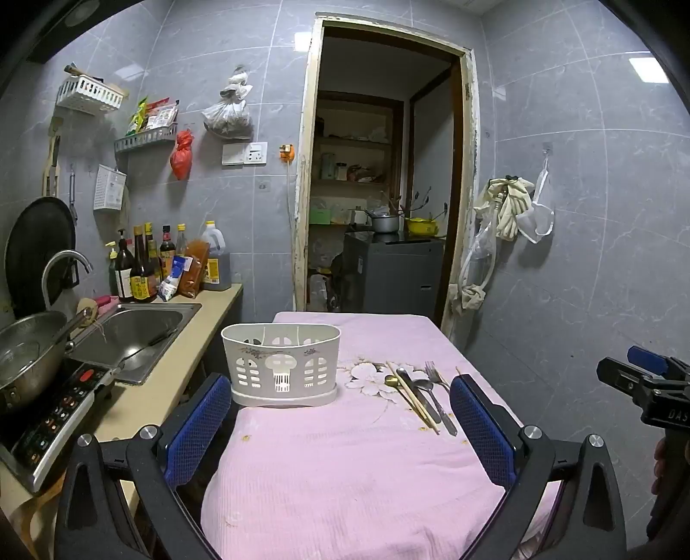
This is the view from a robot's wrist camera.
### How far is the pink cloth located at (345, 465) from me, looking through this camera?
30.4 centimetres

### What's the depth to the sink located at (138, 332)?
69.8 centimetres

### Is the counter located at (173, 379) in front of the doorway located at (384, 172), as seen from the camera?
Yep

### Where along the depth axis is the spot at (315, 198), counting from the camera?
215.6 centimetres

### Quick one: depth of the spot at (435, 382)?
49.4 centimetres

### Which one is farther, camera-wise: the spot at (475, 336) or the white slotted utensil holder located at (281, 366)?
The spot at (475, 336)

